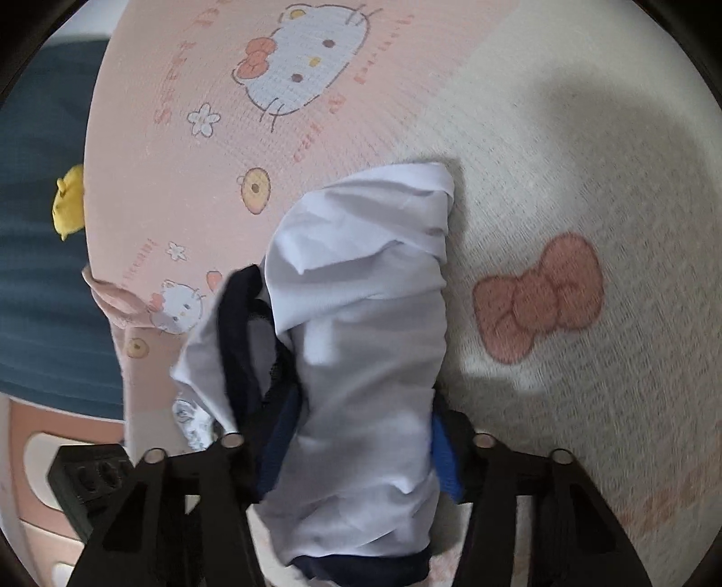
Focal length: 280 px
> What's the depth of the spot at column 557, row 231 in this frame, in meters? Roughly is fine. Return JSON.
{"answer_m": 0.07}
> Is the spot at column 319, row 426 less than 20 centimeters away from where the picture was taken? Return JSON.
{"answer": true}
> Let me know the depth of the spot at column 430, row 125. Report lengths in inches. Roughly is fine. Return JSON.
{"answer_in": 5}
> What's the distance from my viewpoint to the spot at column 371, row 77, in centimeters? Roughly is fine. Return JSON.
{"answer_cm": 19}
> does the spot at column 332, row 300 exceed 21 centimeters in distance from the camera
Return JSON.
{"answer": false}
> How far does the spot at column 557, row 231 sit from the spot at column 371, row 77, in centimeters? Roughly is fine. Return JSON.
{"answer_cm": 23}
